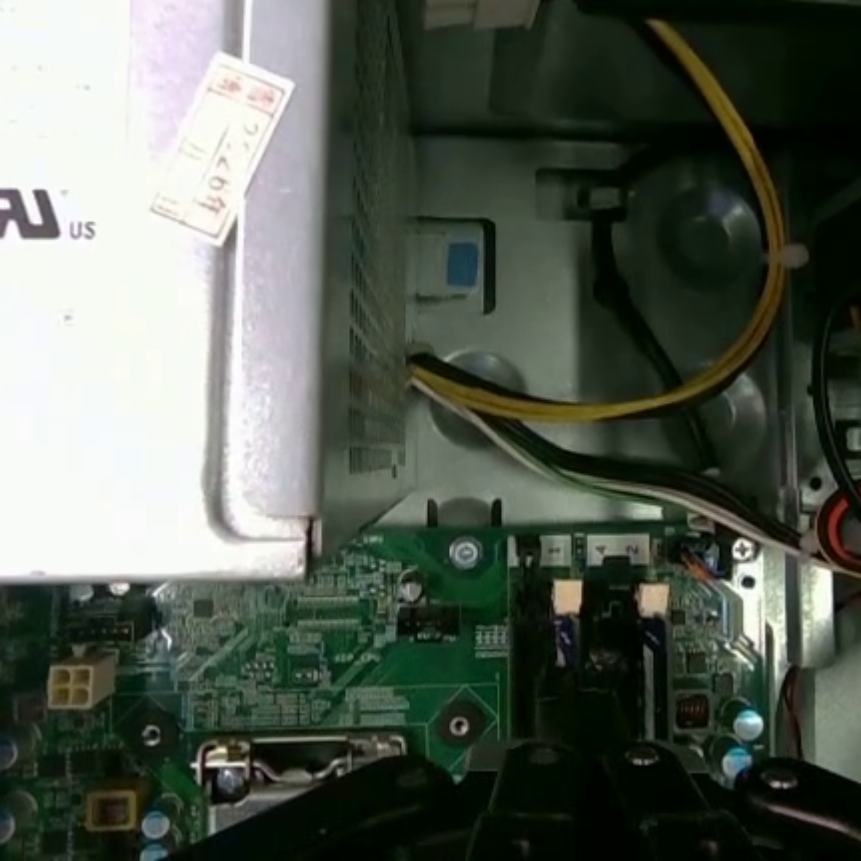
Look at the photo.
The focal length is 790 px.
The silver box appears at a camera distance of 6.2 centimetres.
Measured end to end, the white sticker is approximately 1.4 centimetres.
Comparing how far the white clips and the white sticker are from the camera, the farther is the white clips.
